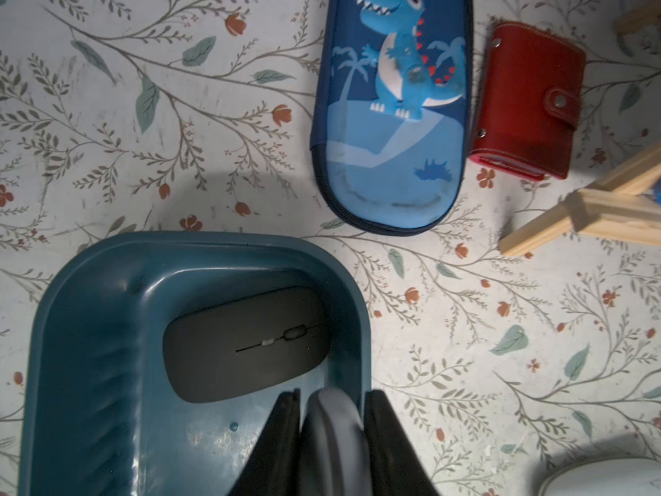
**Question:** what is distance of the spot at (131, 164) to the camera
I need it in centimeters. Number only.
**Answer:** 19.9

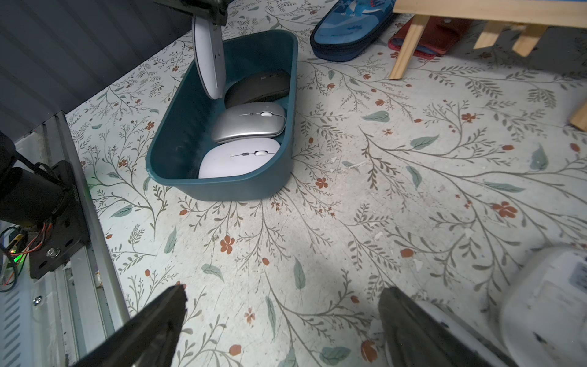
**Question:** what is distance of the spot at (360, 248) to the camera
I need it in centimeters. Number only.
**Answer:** 19.2

